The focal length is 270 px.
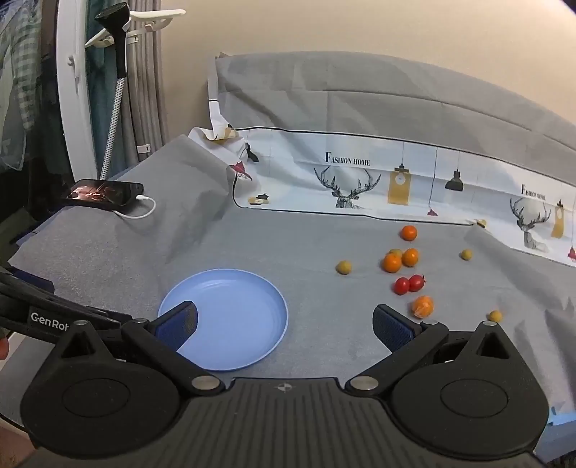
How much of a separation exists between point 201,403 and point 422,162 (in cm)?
77.1

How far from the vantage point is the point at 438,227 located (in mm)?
615

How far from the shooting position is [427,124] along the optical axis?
0.611 m

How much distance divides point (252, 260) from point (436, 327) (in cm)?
47.0

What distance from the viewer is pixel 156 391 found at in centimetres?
5.0

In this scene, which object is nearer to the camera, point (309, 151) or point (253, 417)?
point (253, 417)

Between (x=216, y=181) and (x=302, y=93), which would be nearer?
(x=216, y=181)

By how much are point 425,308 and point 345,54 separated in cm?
68.2

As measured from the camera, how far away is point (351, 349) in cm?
37.0

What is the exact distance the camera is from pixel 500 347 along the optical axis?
64 millimetres

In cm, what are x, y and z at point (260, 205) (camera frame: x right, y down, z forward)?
(-6.8, -9.8, 72.3)

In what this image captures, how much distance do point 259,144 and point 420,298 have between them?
0.583m

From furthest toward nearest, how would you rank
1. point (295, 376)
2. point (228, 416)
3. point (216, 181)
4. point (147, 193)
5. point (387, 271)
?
point (216, 181), point (387, 271), point (147, 193), point (295, 376), point (228, 416)

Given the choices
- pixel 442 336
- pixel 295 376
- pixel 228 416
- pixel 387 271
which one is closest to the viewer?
pixel 228 416

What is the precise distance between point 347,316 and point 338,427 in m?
0.401

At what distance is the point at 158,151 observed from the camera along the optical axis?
51.0cm

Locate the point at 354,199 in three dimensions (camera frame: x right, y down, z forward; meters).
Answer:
(0.193, -0.119, 0.742)

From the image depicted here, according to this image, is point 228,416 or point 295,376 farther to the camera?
point 295,376

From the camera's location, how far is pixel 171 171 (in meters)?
0.511

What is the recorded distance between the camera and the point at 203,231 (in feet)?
1.855

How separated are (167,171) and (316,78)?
0.479 meters

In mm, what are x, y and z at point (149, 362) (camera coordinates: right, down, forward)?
(-40, 35, 66)

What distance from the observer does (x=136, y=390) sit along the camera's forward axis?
1.91 inches
